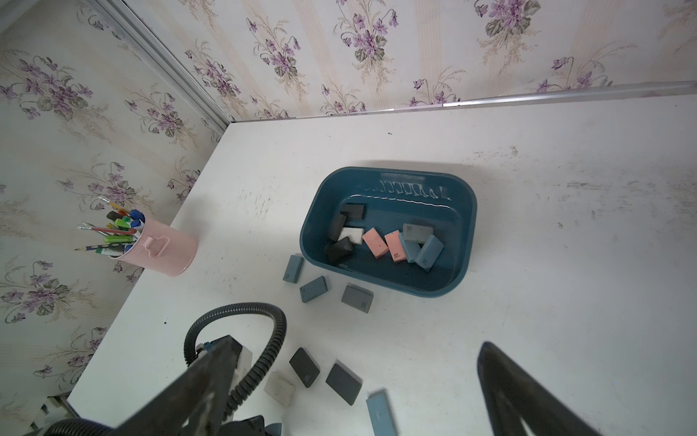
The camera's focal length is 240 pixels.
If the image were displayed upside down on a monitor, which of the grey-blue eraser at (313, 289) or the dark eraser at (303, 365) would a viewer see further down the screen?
The grey-blue eraser
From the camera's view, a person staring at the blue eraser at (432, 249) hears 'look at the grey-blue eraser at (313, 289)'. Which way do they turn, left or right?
Left
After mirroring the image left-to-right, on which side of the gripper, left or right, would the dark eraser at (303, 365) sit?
Right
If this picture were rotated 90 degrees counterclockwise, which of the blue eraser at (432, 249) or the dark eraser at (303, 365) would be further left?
The blue eraser
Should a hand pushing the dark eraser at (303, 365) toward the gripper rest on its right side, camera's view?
No
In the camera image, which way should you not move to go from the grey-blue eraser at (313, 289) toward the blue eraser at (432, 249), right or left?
Left
